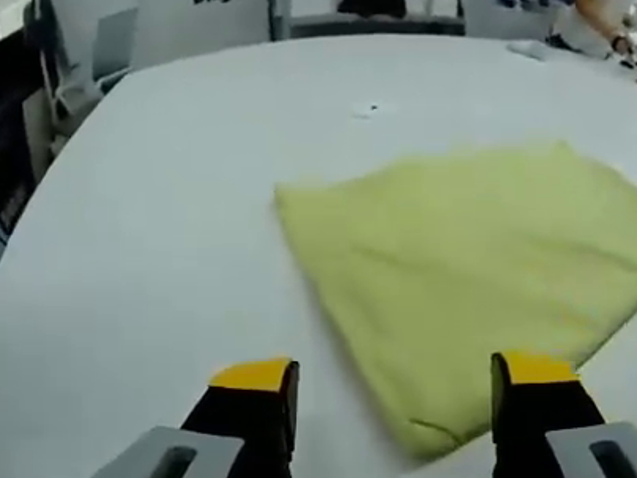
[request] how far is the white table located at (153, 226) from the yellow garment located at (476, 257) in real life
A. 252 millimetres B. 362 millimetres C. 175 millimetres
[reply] A. 252 millimetres
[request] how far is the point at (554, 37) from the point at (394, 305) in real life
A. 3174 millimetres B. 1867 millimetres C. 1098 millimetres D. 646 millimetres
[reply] B. 1867 millimetres
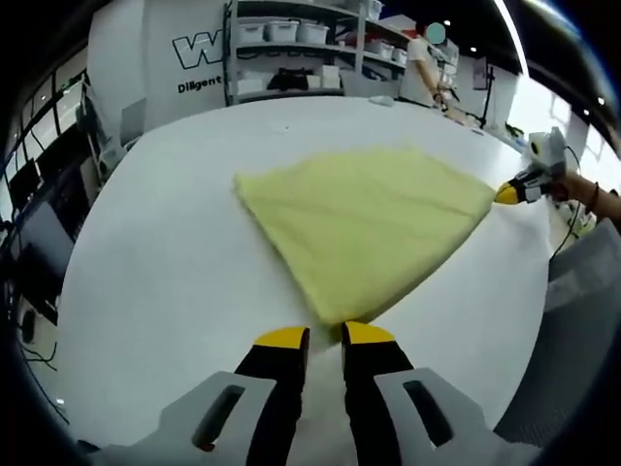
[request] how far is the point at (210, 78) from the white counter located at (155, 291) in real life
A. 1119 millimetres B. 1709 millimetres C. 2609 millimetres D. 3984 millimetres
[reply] C. 2609 millimetres
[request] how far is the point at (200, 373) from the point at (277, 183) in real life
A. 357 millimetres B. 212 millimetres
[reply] B. 212 millimetres
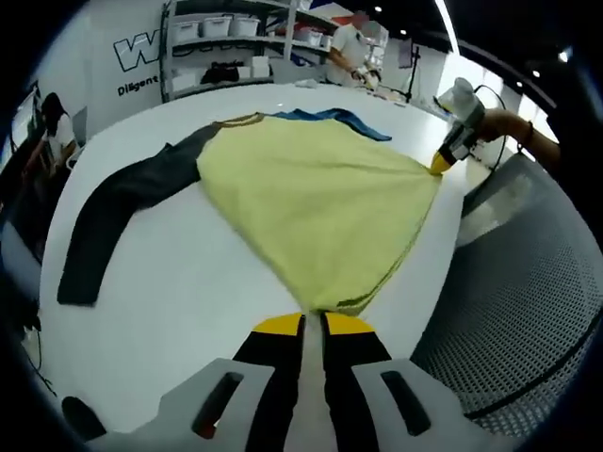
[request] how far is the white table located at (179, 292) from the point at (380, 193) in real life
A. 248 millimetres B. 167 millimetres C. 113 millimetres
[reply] A. 248 millimetres
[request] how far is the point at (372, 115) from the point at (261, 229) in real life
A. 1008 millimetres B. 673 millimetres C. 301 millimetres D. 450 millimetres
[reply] B. 673 millimetres
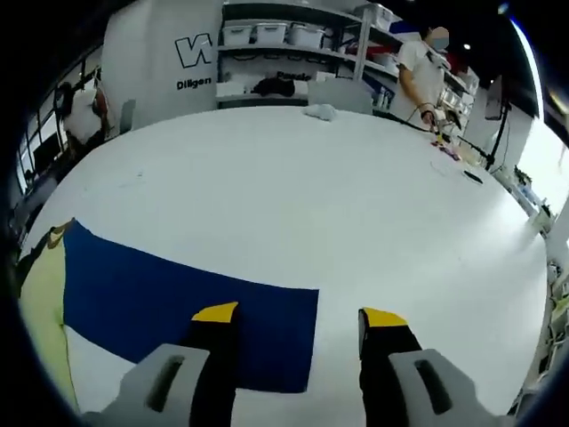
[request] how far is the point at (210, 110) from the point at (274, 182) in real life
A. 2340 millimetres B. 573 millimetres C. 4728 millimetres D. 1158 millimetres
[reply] A. 2340 millimetres
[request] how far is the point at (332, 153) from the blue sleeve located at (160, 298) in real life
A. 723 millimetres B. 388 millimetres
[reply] B. 388 millimetres
